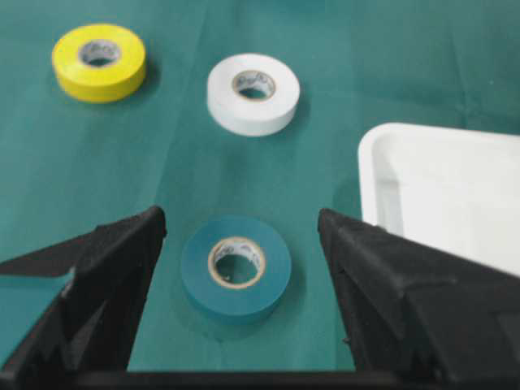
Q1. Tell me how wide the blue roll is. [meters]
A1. about 0.070 m

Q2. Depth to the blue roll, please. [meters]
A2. about 0.327 m

